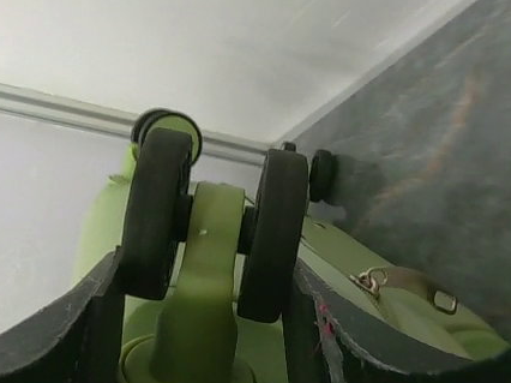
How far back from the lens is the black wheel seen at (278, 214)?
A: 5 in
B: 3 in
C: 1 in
A: 5 in
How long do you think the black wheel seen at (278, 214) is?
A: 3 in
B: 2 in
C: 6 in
B: 2 in
